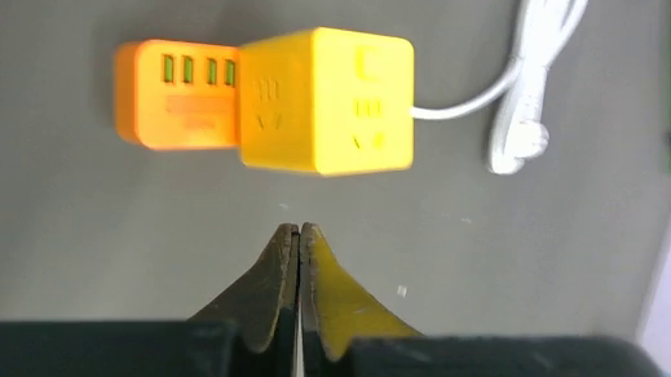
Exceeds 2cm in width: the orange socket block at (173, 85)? yes
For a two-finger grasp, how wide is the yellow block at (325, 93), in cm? around 7.9cm
